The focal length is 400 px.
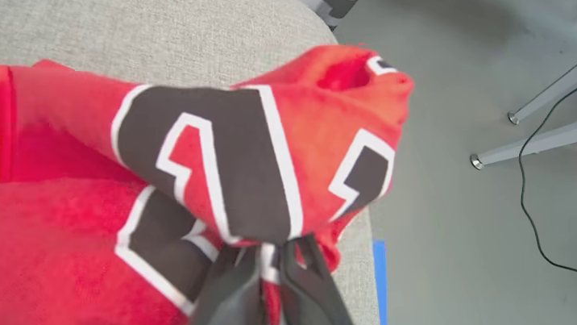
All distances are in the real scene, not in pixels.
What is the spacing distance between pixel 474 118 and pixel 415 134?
22.5cm

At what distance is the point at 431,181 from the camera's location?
0.95 metres

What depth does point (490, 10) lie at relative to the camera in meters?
1.29

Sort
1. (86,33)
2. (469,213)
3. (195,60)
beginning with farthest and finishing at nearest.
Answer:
1. (469,213)
2. (195,60)
3. (86,33)

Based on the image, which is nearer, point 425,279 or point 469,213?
point 425,279

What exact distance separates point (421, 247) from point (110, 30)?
79.8 cm

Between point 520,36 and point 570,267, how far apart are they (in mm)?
713

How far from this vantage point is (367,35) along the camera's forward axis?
3.320 ft

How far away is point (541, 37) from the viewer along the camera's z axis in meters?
1.36

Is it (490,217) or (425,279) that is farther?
(490,217)

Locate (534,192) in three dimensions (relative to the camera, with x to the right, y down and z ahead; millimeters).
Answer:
(652, 81, 1099)

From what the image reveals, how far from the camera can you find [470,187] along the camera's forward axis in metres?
1.00

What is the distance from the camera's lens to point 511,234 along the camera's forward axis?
1.01 metres

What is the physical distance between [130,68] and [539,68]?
4.598ft

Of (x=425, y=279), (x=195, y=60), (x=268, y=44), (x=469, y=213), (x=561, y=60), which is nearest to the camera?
(x=195, y=60)

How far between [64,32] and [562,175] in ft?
4.32

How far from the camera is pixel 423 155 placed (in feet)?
3.19

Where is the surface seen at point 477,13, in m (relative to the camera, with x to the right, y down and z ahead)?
(0.565, -0.447, 1.251)

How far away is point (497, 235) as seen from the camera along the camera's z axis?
986 mm

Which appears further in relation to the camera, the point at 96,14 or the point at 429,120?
the point at 429,120

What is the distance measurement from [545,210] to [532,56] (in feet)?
1.68

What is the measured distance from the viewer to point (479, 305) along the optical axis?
2.921 ft

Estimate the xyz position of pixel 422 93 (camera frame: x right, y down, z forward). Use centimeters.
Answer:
(33.3, -17.2, 103.1)
